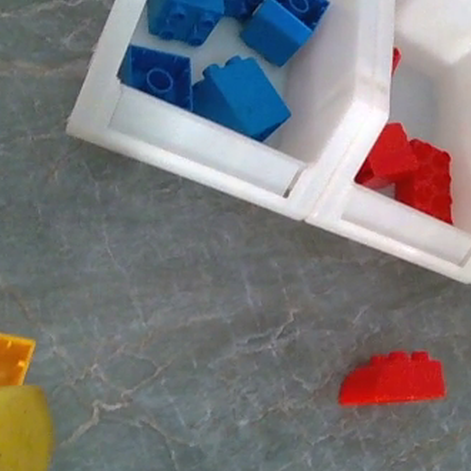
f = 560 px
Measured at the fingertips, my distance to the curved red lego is 20 centimetres.
